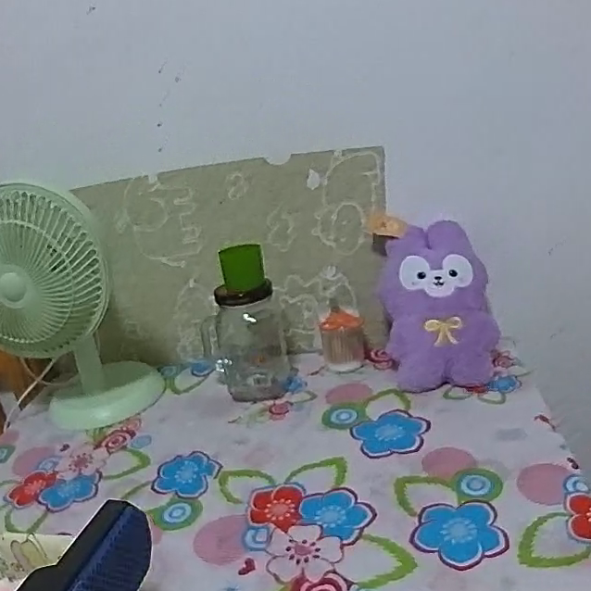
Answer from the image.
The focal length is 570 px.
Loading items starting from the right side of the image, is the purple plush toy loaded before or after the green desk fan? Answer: Before.
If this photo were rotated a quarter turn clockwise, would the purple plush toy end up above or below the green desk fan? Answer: Below.
